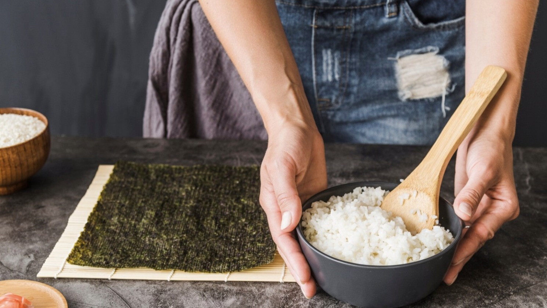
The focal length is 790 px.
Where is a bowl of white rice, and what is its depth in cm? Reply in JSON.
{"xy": [373, 246], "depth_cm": 74.5}
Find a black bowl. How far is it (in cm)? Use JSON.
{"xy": [377, 275], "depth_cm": 71.7}
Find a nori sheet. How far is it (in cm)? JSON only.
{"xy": [177, 220], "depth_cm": 90.1}
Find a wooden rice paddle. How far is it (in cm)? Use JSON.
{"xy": [440, 156], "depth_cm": 81.9}
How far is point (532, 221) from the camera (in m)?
0.910
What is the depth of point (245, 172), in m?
1.007
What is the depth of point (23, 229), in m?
0.901
